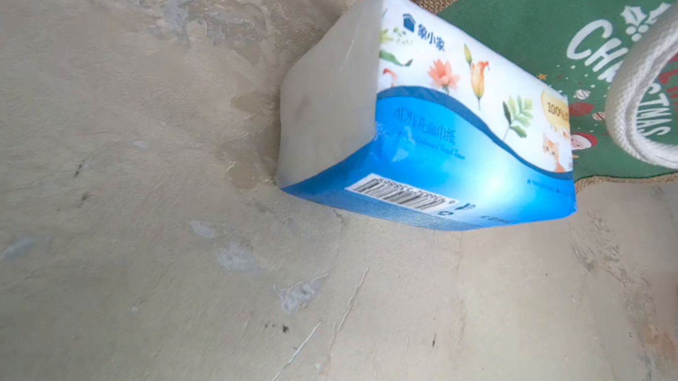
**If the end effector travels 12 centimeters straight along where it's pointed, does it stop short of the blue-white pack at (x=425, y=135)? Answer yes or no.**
No

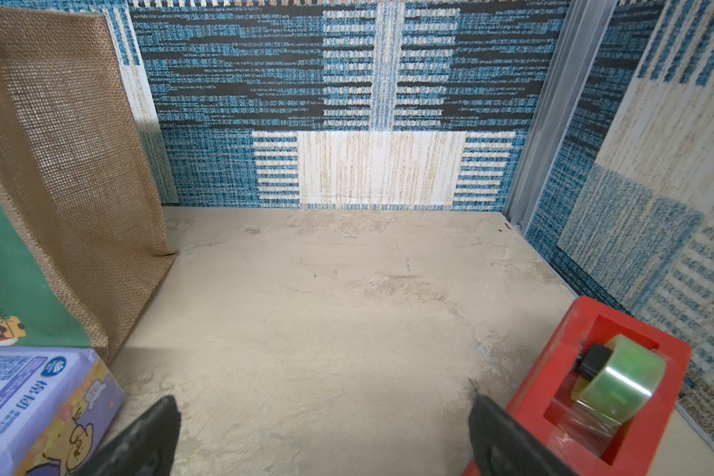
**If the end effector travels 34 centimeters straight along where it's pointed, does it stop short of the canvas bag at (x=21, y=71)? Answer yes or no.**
No

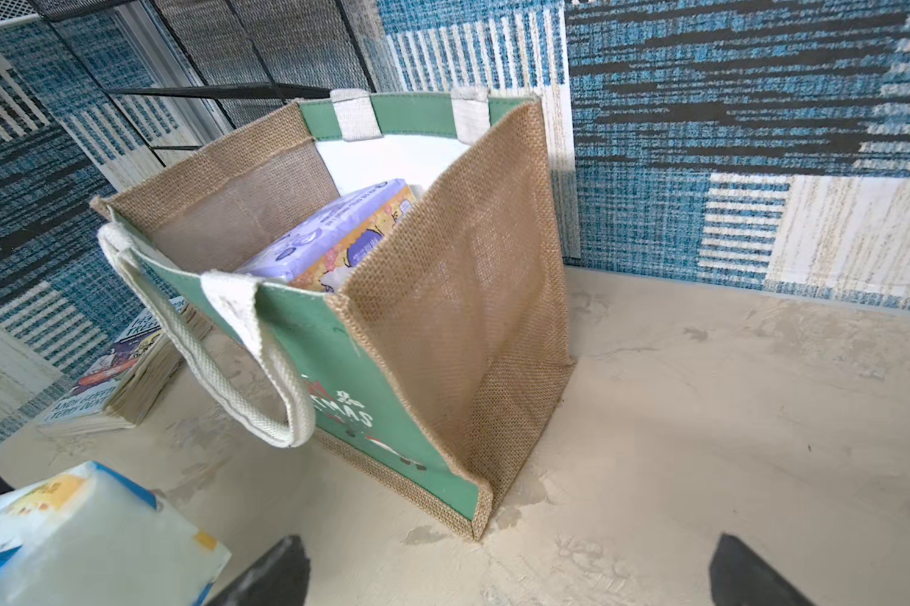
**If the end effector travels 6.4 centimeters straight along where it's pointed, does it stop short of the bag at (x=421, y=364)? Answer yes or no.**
Yes

